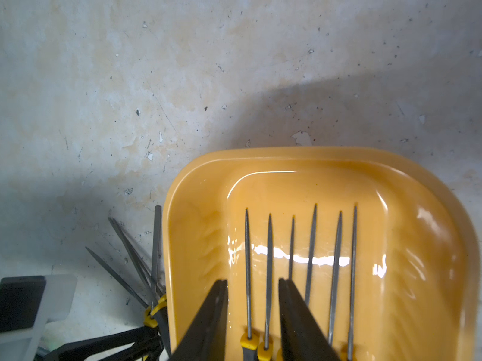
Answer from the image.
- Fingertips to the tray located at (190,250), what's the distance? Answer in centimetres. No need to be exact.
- 8 centimetres
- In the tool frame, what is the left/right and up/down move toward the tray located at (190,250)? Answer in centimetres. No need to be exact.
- left 4 centimetres, down 3 centimetres
